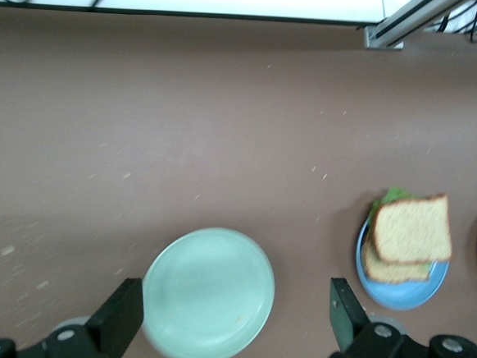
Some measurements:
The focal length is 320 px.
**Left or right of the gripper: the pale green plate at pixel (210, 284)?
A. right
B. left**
B. left

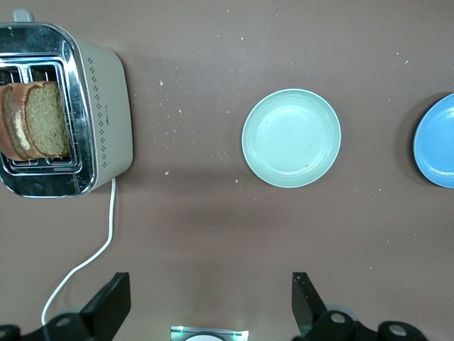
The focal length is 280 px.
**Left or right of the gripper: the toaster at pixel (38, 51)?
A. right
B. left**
B. left

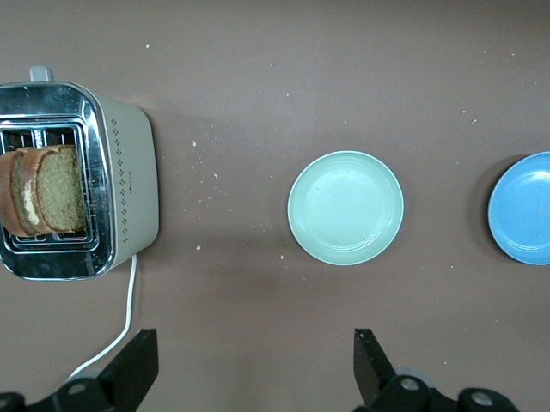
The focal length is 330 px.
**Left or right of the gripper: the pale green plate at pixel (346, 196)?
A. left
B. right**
B. right

